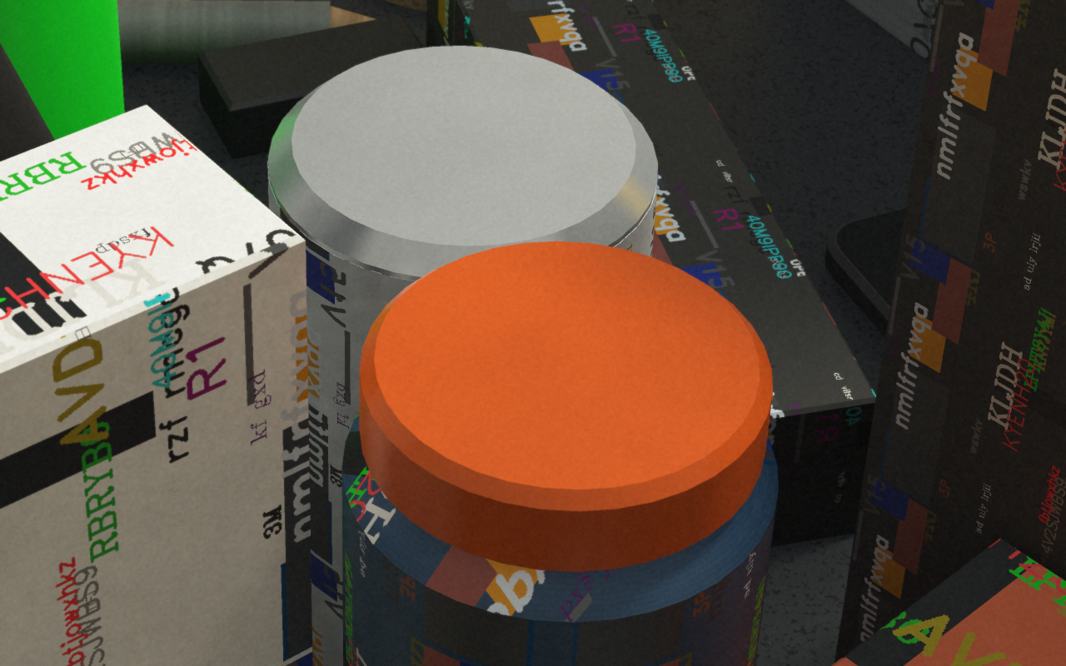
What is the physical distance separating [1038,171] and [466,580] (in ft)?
0.38

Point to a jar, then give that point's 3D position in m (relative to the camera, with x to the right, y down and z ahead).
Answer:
[558, 468], at (0.003, 0.018, 0.360)

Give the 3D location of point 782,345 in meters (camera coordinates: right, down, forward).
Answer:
(0.051, 0.003, 0.555)

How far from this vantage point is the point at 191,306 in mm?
337

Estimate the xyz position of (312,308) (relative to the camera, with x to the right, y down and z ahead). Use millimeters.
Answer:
(-37, -4, 455)

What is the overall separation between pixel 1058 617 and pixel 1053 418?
1.30 inches

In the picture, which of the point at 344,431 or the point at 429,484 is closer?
the point at 429,484

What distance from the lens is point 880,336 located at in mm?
618

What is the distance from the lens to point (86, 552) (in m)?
0.35

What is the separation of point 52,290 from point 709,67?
0.39 meters

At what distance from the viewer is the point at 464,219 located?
444 millimetres

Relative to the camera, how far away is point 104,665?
0.36 m

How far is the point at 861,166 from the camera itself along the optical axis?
0.67 m

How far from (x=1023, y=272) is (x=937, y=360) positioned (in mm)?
29

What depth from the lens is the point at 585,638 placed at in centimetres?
36.9

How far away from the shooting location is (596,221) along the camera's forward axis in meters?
0.45

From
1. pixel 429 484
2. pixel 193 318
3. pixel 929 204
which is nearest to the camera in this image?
pixel 193 318

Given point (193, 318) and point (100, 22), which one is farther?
point (100, 22)
